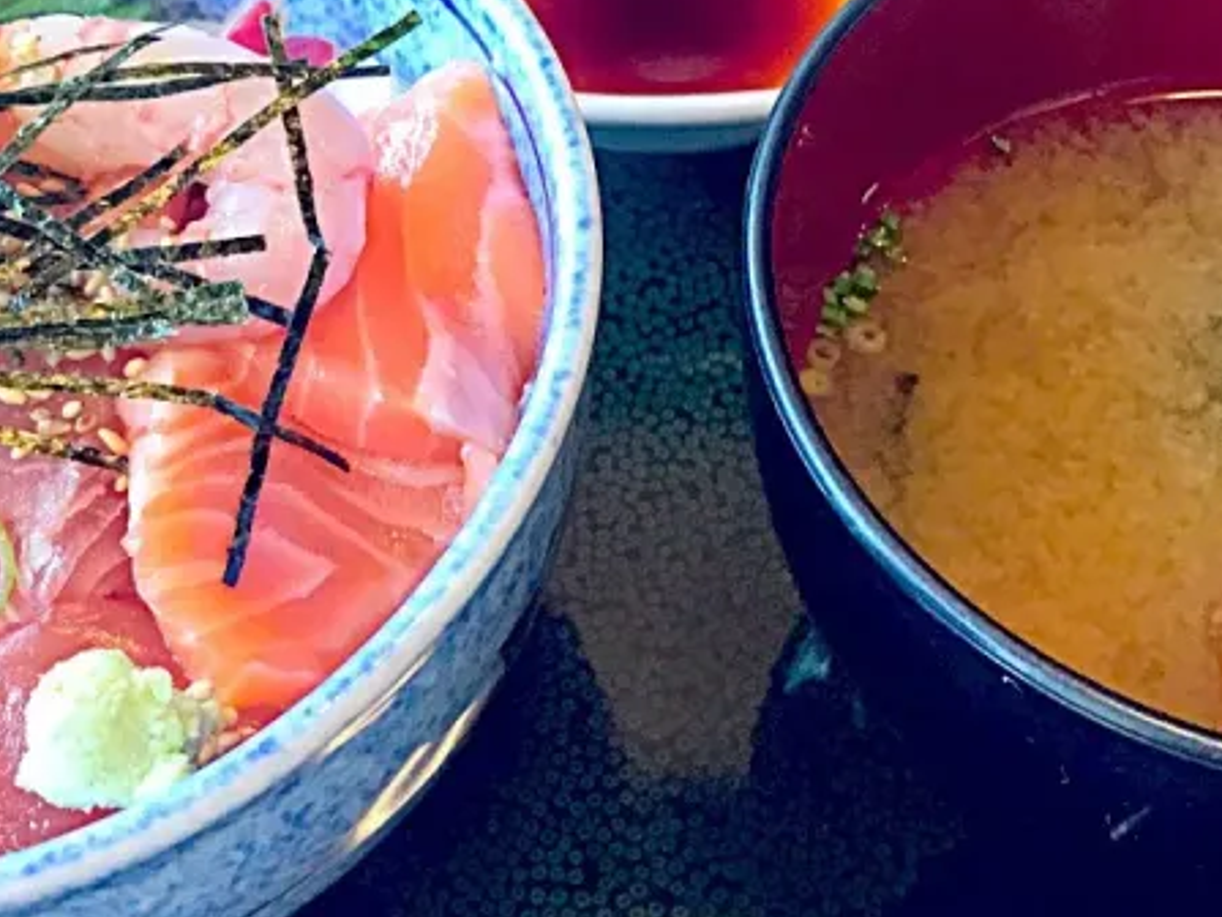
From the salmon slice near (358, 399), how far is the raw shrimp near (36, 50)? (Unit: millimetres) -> 56 mm
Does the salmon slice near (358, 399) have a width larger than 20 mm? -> yep
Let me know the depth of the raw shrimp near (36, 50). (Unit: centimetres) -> 31.8 cm
